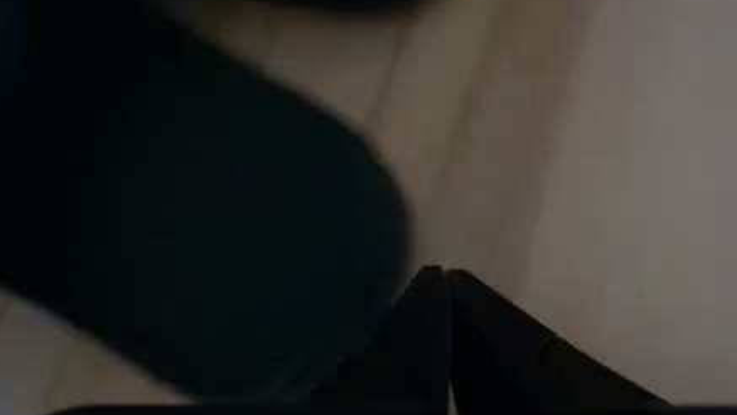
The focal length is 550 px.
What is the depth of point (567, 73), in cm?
14.4
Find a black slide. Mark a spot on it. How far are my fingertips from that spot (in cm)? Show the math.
Where the fingertips would meet: pixel (446, 297), depth ≈ 11.0 cm
Black slide: pixel (139, 186), depth ≈ 14.9 cm
Forward = object depth - fingertip depth = 14.9 - 11.0 = 3.9 cm
Right of the fingertips ≈ -8.0 cm
Down from the fingertips ≈ -2.3 cm
Distance = √(forward² + right² + down²) = √(3.9² + (-8.0)² + (-2.3)²) = 9.2 cm
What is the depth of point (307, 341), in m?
0.14
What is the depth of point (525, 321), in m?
0.08
